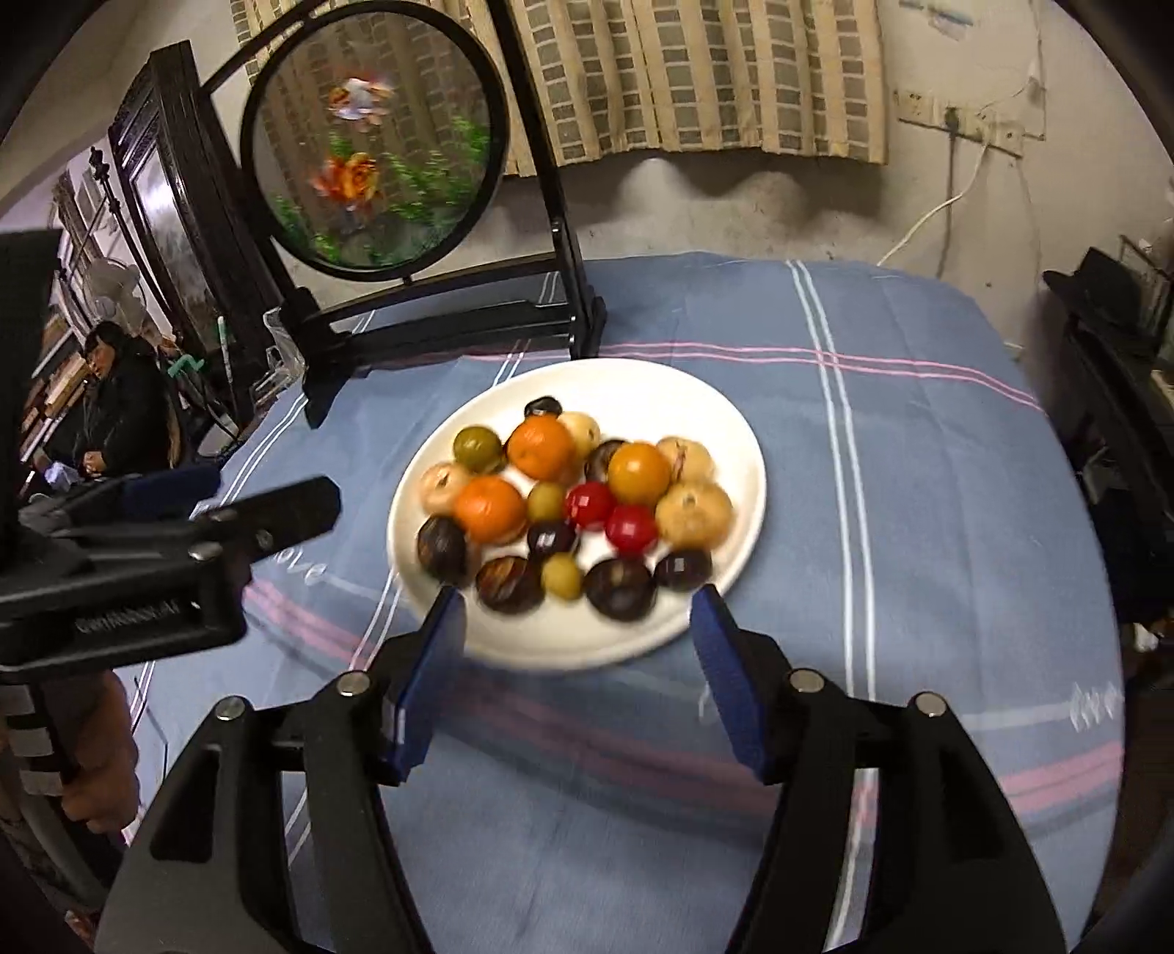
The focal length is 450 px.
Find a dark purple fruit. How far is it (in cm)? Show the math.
Location: (621, 588)
Edge pixels: (583, 590), (656, 590)
Span in pixels = 656 - 583 = 73 px
Real span: about 4.0 cm
Distance from the camera = focal length * real span / span in pixels = 450 * 4.0 / 73 = 24.7 cm
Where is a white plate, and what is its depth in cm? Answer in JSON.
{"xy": [633, 398], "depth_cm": 35.2}
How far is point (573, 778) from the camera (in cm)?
19.9
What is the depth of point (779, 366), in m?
0.345
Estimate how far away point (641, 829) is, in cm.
17.4
